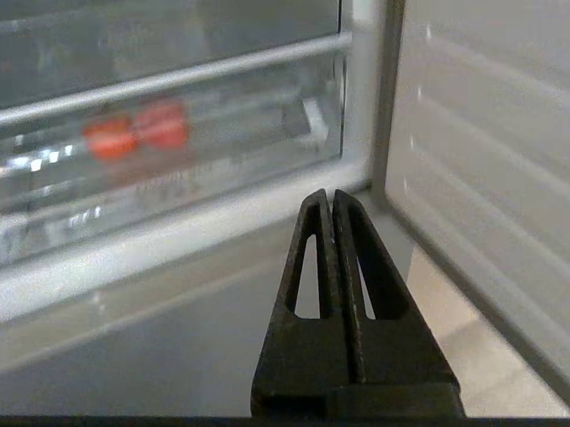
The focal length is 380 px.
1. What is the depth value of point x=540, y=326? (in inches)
12.7 inches.
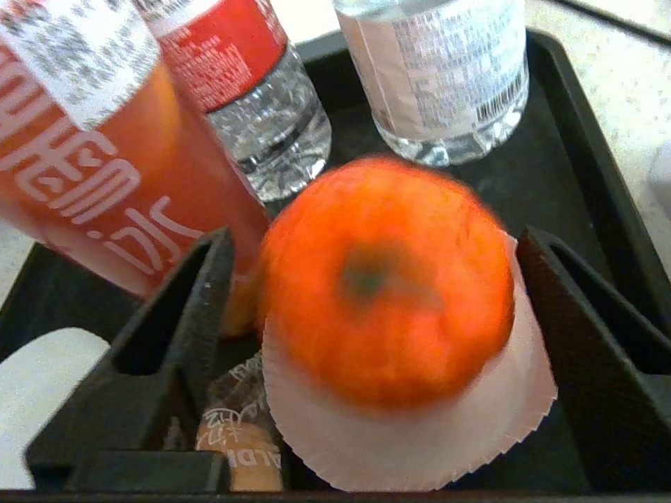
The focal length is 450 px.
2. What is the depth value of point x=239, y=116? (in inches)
8.1 inches.
